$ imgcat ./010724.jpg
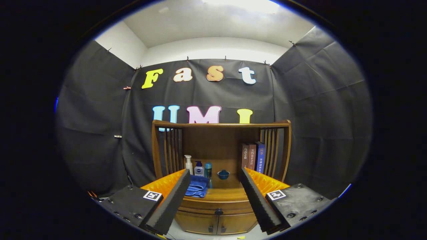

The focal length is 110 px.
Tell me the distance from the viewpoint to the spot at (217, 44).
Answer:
About 121.4 cm.
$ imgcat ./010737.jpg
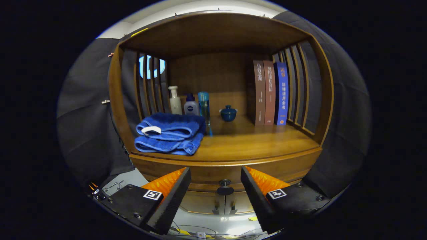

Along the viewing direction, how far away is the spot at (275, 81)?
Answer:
Roughly 31.7 cm from the viewpoint.
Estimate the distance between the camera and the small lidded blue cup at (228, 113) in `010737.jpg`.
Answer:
It's about 41.5 cm away.
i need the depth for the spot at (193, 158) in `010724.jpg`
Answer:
It's 73.0 cm away.
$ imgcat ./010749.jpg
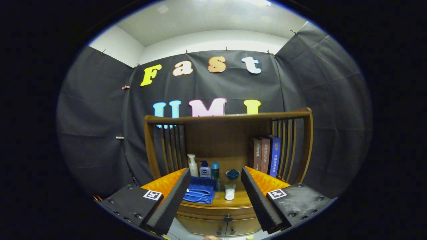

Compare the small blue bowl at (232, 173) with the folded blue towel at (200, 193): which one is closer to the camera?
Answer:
That would be the folded blue towel.
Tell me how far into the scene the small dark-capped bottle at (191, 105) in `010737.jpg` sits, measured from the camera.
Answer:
42.4 cm, roughly.
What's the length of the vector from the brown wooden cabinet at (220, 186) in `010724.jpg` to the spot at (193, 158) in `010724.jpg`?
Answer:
Around 31.1 cm, point to point.
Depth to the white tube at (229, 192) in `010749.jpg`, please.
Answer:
Somewhere near 38.3 cm.
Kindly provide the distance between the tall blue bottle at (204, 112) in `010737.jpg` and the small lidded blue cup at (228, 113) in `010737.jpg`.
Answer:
Around 9.3 cm, point to point.
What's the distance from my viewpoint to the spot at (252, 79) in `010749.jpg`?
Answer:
The camera is 93.1 cm from the spot at (252, 79) in `010749.jpg`.
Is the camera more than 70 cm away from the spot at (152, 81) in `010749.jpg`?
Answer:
yep
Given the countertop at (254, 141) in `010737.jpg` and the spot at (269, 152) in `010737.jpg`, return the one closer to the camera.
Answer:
The closer one is the spot at (269, 152) in `010737.jpg`.
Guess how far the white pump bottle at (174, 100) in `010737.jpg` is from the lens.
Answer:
It's roughly 39.8 cm from the lens.
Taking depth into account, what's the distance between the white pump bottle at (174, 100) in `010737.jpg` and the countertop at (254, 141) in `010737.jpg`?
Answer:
Approximately 33.1 cm.
